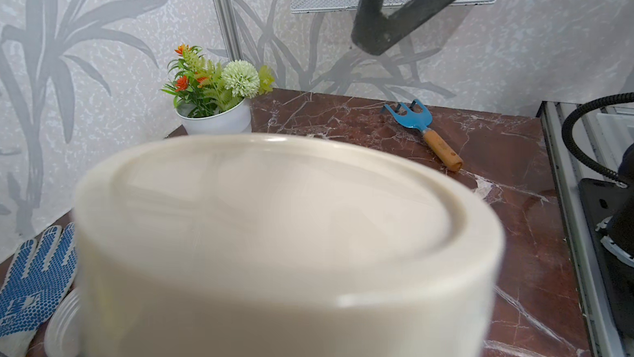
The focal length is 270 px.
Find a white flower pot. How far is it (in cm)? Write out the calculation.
Location: (230, 122)
Opposite edges: (181, 121), (250, 115)
Apparent span = sqrt((250 - 181)**2 + (121 - 115)**2) = 69 px
True span ~ 11.6 cm
Distance from the camera = focal length * true span / apparent span = 270 * 11.6 / 69 = 45.4 cm
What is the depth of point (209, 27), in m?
0.750
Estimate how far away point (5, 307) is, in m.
0.364
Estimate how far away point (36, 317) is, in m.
0.343
